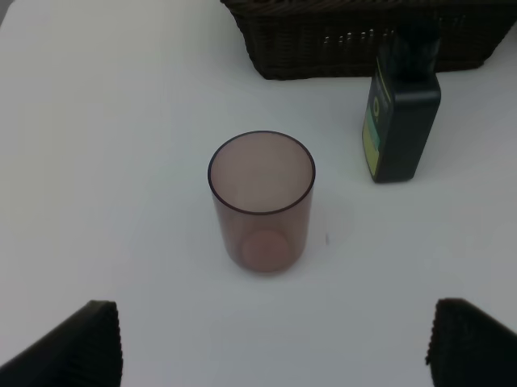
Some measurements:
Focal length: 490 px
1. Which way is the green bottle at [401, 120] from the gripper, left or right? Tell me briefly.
Right, that's it.
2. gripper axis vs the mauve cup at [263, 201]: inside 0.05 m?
Nope.
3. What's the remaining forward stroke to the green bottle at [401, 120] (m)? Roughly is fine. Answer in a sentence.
The green bottle at [401, 120] is 0.24 m ahead.
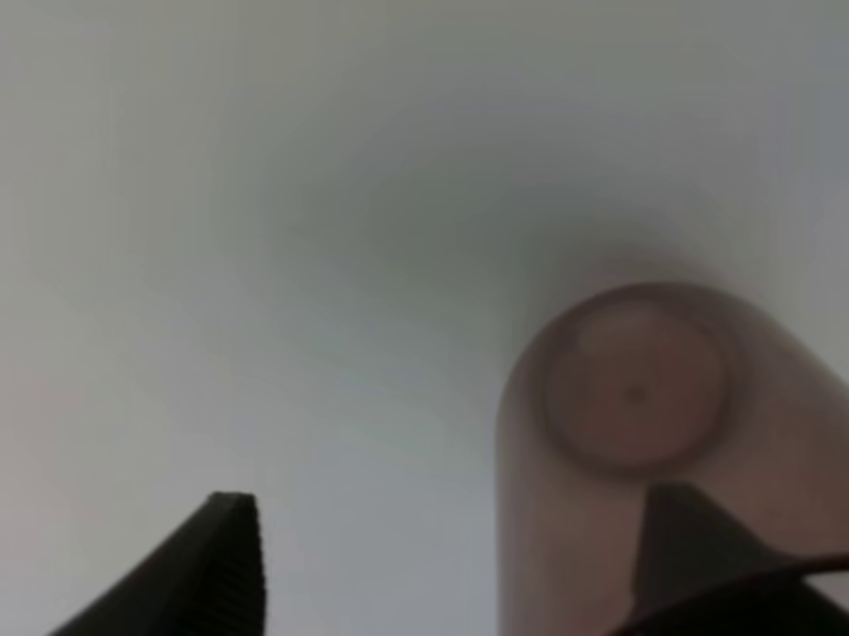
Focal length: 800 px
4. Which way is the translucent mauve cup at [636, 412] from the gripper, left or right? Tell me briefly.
Right, that's it.
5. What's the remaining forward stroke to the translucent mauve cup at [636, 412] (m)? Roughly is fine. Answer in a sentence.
The translucent mauve cup at [636, 412] is 0.06 m ahead.
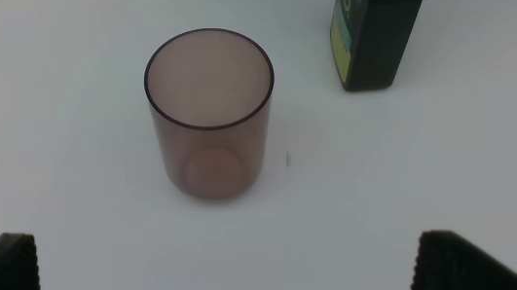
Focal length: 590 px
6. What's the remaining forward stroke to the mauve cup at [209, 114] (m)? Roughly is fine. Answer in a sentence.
The mauve cup at [209, 114] is 0.25 m ahead.
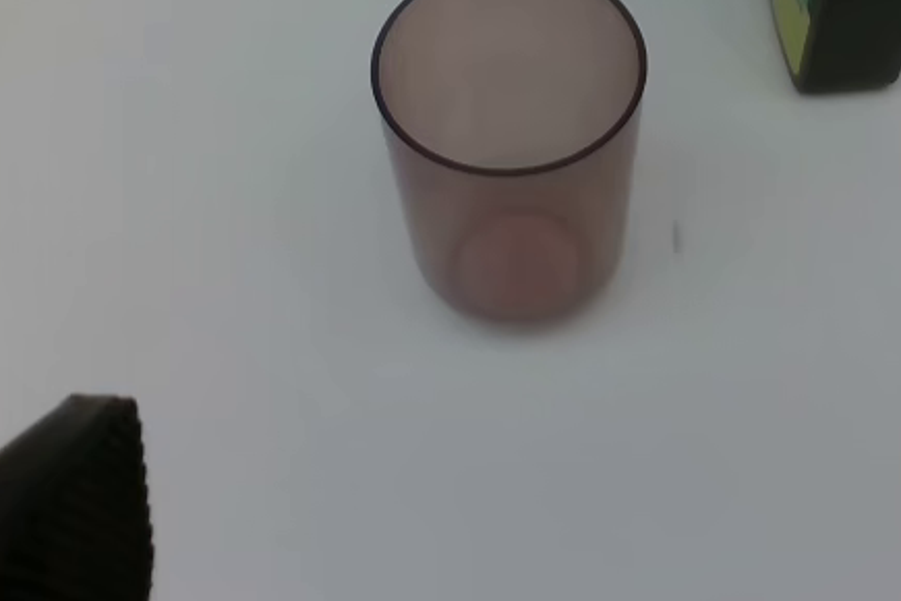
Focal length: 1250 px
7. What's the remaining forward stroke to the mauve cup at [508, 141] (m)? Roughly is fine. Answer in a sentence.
The mauve cup at [508, 141] is 0.24 m ahead.
